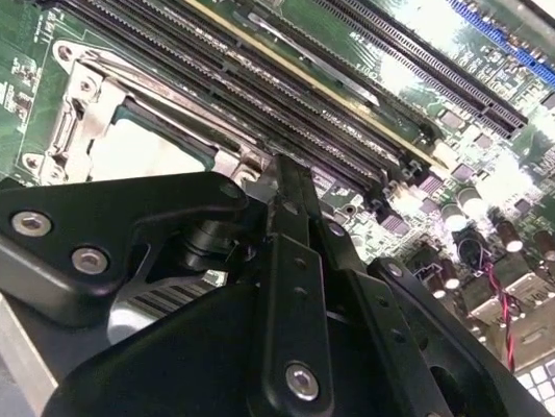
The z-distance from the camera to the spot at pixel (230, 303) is 0.081 m.
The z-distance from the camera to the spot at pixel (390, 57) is 0.140 m.
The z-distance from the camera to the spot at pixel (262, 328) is 0.071 m.
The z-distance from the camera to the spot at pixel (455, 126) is 0.151 m.
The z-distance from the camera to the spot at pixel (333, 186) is 0.171 m.
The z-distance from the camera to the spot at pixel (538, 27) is 0.067 m.
